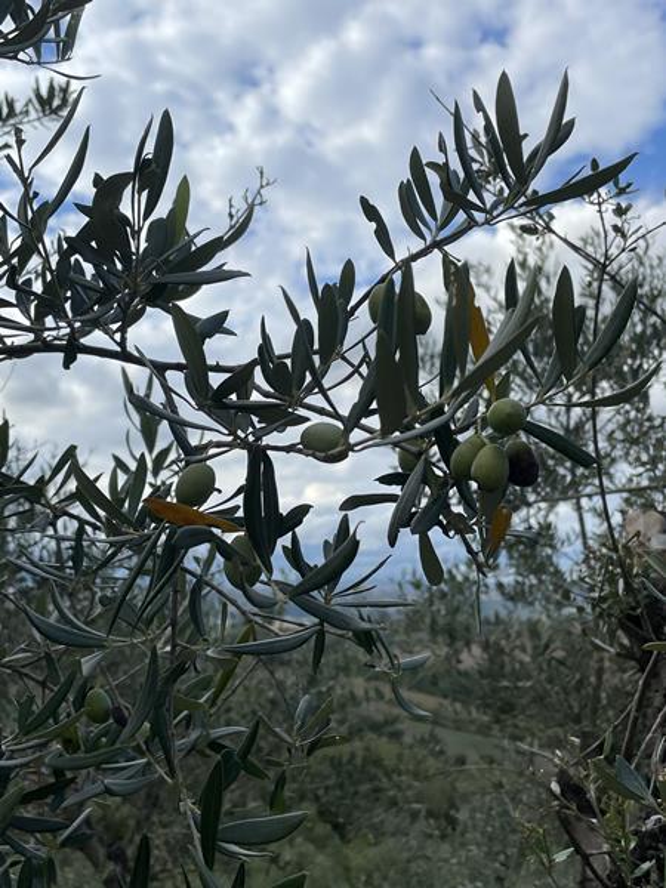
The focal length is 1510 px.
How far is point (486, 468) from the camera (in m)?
0.650
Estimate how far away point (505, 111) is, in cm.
72.9
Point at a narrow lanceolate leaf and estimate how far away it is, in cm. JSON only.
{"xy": [407, 335], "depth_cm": 62.6}
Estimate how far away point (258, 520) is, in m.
0.697
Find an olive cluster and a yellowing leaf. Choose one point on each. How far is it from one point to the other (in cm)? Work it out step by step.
Olive cluster: at (496, 453), depth ≈ 65.5 cm
Yellowing leaf: at (480, 339), depth ≈ 69.2 cm
Gap across the image ≈ 5.2 cm
Depth gap = 69.2 - 65.5 = 3.7 cm
Straight-line distance = √(gap across the image² + depth gap²) = √(5.2² + 3.7²) = 6.4 cm
